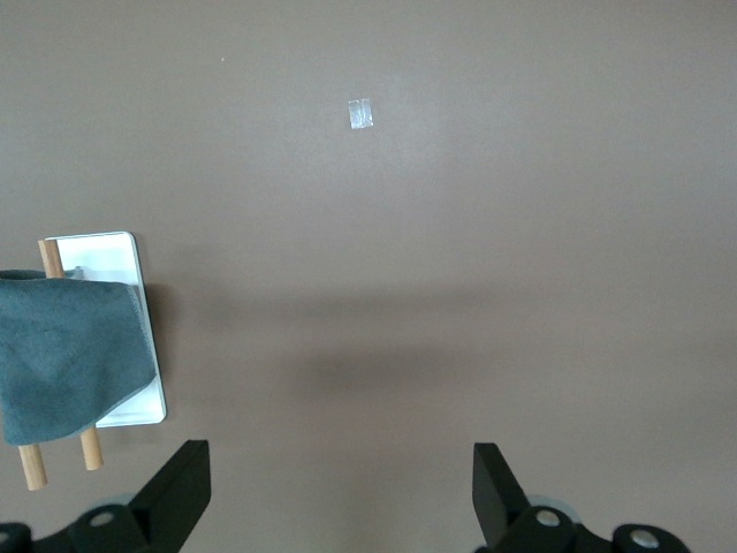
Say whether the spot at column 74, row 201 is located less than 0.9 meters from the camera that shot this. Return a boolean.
True

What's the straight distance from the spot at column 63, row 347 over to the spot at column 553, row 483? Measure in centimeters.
59 centimeters

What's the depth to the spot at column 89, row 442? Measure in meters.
0.47 meters

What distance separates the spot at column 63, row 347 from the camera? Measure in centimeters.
43 centimeters

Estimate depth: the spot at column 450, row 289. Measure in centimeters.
53 centimeters

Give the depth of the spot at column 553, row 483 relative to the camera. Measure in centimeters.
58 centimeters

